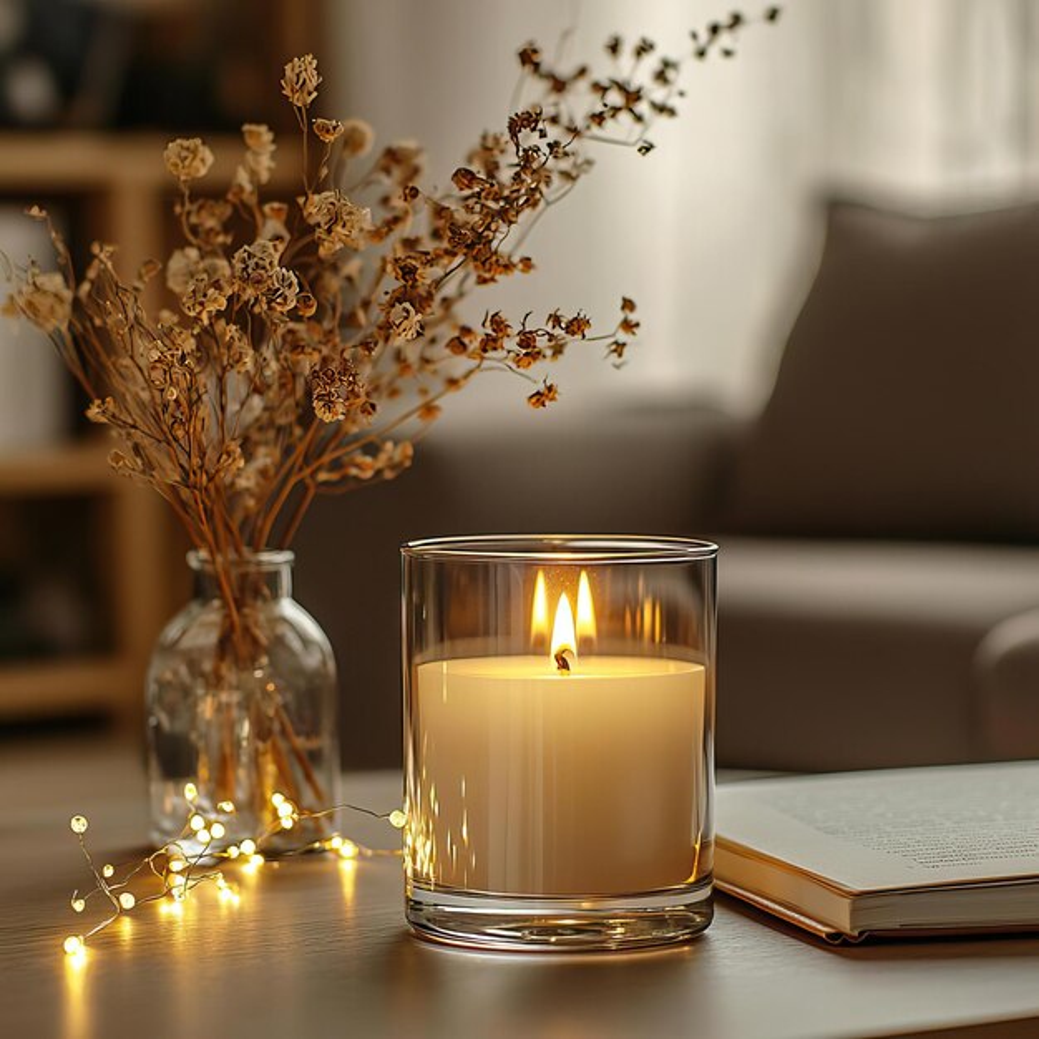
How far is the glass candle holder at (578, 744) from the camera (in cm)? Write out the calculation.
Edge pixels: (558, 535), (560, 953)
Physical size: about 11.1 cm
Size in pixels = sqrt((560 - 558)^2 + (953 - 535)^2) = 418 px
Focal length: about 3790 px
Depth = focal length * physical size / size in pixels = 3790 * 11.1 / 418 = 100.6 cm
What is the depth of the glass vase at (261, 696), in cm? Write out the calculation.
Edge pixels: (269, 552), (269, 854)
Physical size: about 9.1 cm
Size in pixels = 854 - 552 = 302 px
Depth = focal length * physical size / size in pixels = 3790 * 9.1 / 302 = 114.2 cm
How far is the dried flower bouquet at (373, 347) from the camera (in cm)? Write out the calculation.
Edge pixels: (110, 448), (778, 11)
Physical size: about 23.3 cm
Size in pixels = sqrt((778 - 110)^2 + (448 - 11)^2) = 798 px
Depth = focal length * physical size / size in pixels = 3790 * 23.3 / 798 = 110.7 cm
